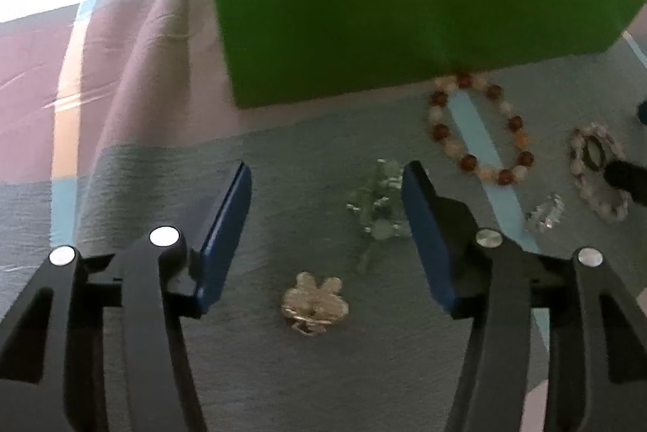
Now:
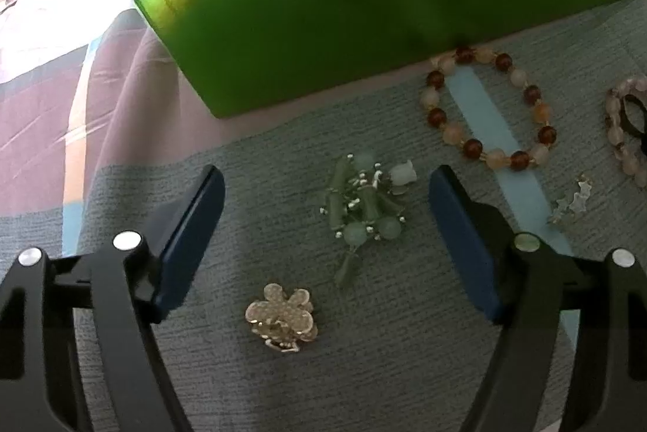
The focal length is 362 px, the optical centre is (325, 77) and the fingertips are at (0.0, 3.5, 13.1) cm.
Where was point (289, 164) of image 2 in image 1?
[312, 160]
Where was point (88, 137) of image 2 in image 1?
[83, 107]
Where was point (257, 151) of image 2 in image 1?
[279, 145]
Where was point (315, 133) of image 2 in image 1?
[336, 134]
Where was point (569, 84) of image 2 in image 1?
[544, 119]
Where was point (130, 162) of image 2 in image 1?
[141, 142]
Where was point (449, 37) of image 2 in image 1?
[450, 63]
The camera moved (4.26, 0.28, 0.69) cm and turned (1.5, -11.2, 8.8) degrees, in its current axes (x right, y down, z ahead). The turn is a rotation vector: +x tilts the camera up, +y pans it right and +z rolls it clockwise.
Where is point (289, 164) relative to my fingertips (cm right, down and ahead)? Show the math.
Match in image 1: (312, 160)
Lens distortion: small
Corrected for the turn = (312, 160) rotated by (-1.5, 11.2, -8.8) degrees = (397, 167)
Shift in x = 397 - 289 = 108 px
Pixels from centre = 397 - 325 = 72 px
Depth = (focal length * move right - pixels from centre * move ahead) / shift = (362 * 4.26 - 72 * 0.69) / 108 = (1542.12 - 49.68) / 108 = 1492.44 / 108 = 13.8 cm
Right of the camera = (x - centre x) * depth / focal length = (289 - 325) * 13.8 / 362 = -1.4 cm
Down from the camera = (y - centre y) * depth / focal length = (164 - 77) * 13.8 / 362 = 3.3 cm
Offset = (right, down, depth) - fingertips = (-1.4, 3.3, 13.8) - (0.0, 3.5, 13.1) = (-1.4, -0.2, 0.7) cm
Between the fingers? maybe
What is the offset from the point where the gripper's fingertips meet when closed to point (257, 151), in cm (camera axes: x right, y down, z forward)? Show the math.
Match in image 1: (279, 145)
Lens distortion: small
Corrected for the turn = (279, 145) rotated by (-1.5, 11.2, -8.8) degrees = (361, 155)
Shift in x = 361 - 257 = 104 px
Pixels from centre = 361 - 325 = 36 px
Depth = (focal length * move right - pixels from centre * move ahead) / shift = (362 * 4.26 - 36 * 0.69) / 104 = (1542.12 - 24.84) / 104 = 1517.28 / 104 = 14.6 cm
Right of the camera = (x - centre x) * depth / focal length = (257 - 325) * 14.6 / 362 = -2.7 cm
Down from the camera = (y - centre y) * depth / focal length = (151 - 77) * 14.6 / 362 = 3.0 cm
Offset = (right, down, depth) - fingertips = (-2.7, 3.0, 14.6) - (0.0, 3.5, 13.1) = (-2.7, -0.5, 1.5) cm
Between the fingers? no
